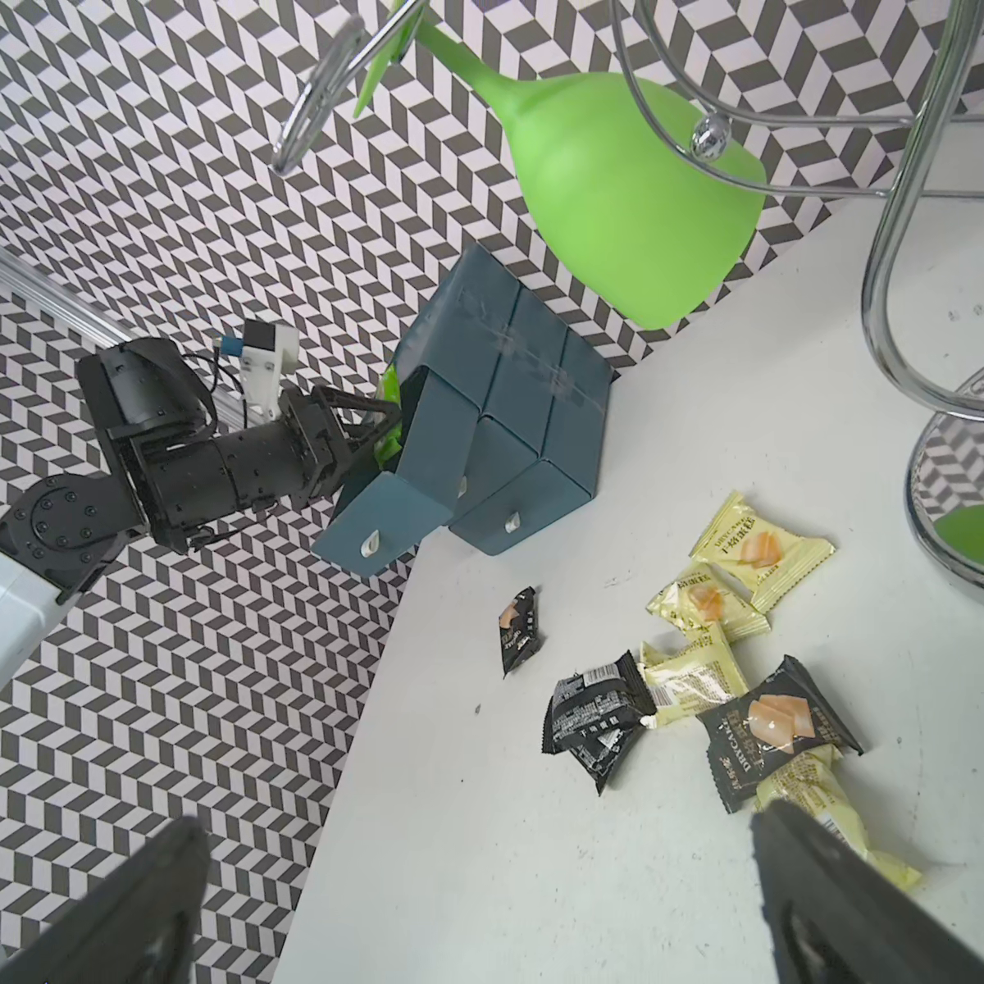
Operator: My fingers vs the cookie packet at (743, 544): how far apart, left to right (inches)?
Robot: Right 7.4 in.
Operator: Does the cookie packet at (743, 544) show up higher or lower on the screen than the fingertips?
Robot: Higher.
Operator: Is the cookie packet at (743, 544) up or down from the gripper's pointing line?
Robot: Down.
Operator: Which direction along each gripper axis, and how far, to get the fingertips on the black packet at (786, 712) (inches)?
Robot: Right 6.6 in, down 4.8 in, forward 5.8 in.
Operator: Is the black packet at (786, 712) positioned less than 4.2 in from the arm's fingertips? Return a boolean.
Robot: False
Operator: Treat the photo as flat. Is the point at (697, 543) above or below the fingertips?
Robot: Above.
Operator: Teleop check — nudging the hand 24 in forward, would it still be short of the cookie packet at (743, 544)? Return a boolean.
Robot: False
